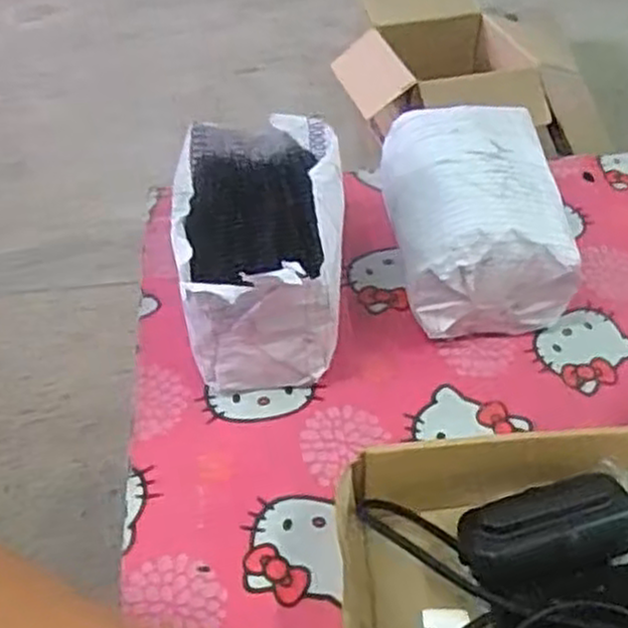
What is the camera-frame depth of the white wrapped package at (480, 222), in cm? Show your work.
Edges: (479, 105), (479, 334)
Real size across the view ≈ 18.8 cm
Apparent size = 334 - 105 = 229 px
Focal length ≈ 780 px
Depth = focal length × real size / apparent size = 780 × 18.8 / 229 = 64.0 cm
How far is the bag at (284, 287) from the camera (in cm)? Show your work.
Edges: (274, 113), (274, 388)
Real size across the view ≈ 20.8 cm
Apparent size = 388 - 113 = 275 px
Depth = focal length × real size / apparent size = 780 × 20.8 / 275 = 59.0 cm
